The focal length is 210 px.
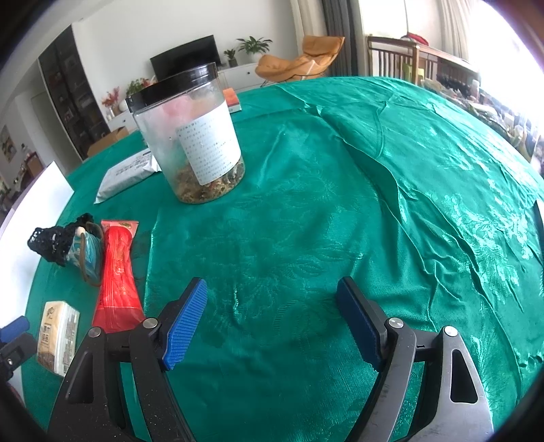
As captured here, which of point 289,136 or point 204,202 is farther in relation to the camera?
point 289,136

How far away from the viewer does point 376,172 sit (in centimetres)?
17.0

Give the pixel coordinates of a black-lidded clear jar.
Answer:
(190, 136)

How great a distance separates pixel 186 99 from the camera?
123 millimetres

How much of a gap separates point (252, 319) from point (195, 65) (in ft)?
9.868

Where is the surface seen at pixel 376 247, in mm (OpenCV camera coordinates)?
(73, 16, 129)

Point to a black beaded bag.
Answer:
(54, 240)

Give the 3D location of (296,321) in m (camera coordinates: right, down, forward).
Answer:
(0.015, 0.055, 0.108)

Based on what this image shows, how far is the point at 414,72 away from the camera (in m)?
1.139

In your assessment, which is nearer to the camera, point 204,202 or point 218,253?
point 218,253

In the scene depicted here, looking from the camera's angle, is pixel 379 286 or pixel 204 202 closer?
pixel 379 286

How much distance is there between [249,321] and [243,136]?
238mm

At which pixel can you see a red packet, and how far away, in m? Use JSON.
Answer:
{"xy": [117, 269], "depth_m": 0.126}

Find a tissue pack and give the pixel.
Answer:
(58,337)

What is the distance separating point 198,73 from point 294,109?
0.738 ft

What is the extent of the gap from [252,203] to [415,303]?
0.474 feet

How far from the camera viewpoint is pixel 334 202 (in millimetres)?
162

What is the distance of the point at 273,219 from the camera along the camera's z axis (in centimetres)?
16.2

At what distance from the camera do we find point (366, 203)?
155 mm

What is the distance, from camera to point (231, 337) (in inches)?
4.27

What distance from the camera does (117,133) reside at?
1990mm
